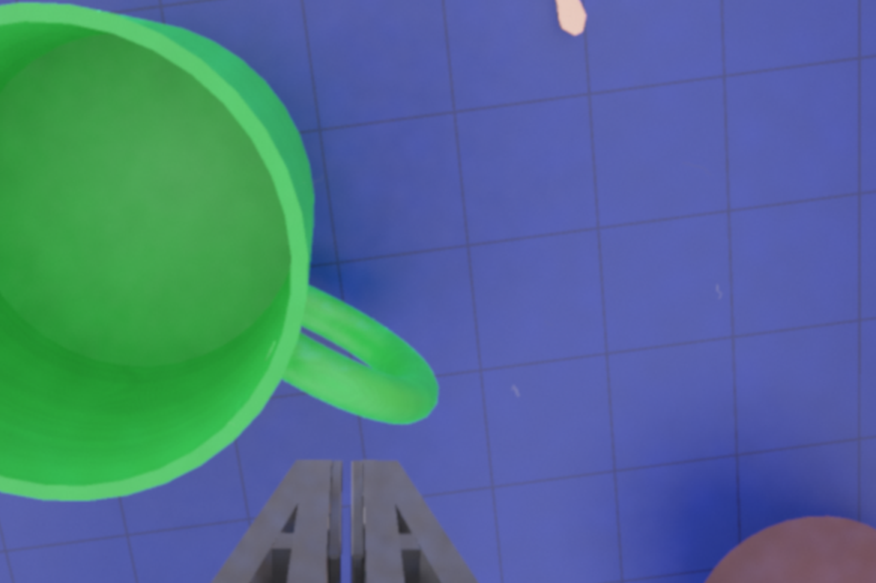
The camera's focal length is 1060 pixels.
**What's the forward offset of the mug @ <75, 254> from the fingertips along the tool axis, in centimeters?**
15.3 centimeters.

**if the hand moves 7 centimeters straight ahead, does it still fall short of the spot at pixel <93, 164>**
Yes.

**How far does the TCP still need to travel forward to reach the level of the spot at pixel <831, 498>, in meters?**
0.161 meters.

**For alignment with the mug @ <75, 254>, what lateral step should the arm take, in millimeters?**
70 millimeters to the left.

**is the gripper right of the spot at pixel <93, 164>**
Yes.

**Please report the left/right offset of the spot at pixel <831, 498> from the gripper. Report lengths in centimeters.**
13.7 centimeters to the right.

